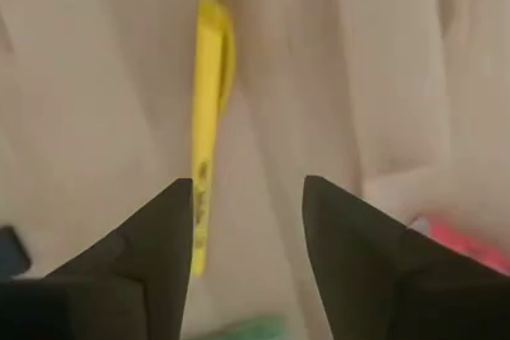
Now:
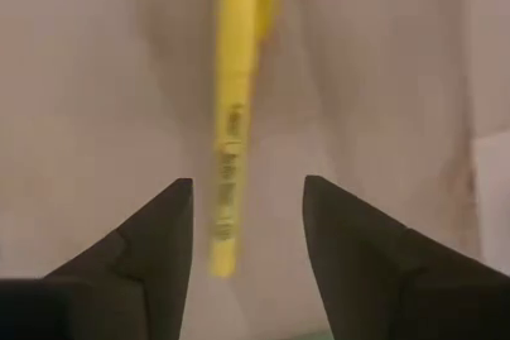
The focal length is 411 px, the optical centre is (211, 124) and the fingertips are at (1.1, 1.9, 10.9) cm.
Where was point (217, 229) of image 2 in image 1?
[196, 240]
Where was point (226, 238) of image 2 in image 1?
[200, 246]
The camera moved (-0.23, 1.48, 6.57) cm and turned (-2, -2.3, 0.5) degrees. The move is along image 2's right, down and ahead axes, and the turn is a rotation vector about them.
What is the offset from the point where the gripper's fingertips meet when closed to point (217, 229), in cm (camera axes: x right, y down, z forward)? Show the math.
Same point in image 1: (196, 240)
Lens distortion: small
With the camera's turn undone = (196, 240) rotated by (2, 2.3, -0.5) degrees = (214, 225)
Shift in y = 225 - 229 = -4 px, too small to triangulate
Depth ≈ 14.0 cm
Right of the camera = (x - centre x) · depth / focal length = (217 - 211) · 14.0 / 411 = 0.2 cm
Down from the camera = (y - centre y) · depth / focal length = (229 - 124) · 14.0 / 411 = 3.6 cm
From the fingertips = (right, down, depth) - fingertips = (0.2, 3.6, 14.0) - (1.1, 1.9, 10.9) = (-0.9, 1.7, 3.1) cm
Would closing now pinch that exact spot? no
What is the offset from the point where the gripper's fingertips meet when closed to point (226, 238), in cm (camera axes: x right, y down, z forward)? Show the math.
Same point in image 1: (200, 246)
Lens distortion: small
With the camera's turn undone = (200, 246) rotated by (2, 2.3, -0.5) degrees = (218, 231)
Shift in x = 218 - 226 = -8 px, too small to triangulate
Depth ≈ 14.1 cm
Right of the camera = (x - centre x) · depth / focal length = (226 - 211) · 14.1 / 411 = 0.5 cm
Down from the camera = (y - centre y) · depth / focal length = (238 - 124) · 14.1 / 411 = 3.9 cm
From the fingertips = (right, down, depth) - fingertips = (0.5, 3.9, 14.1) - (1.1, 1.9, 10.9) = (-0.6, 2.0, 3.2) cm
Would closing now pinch that exact spot? no
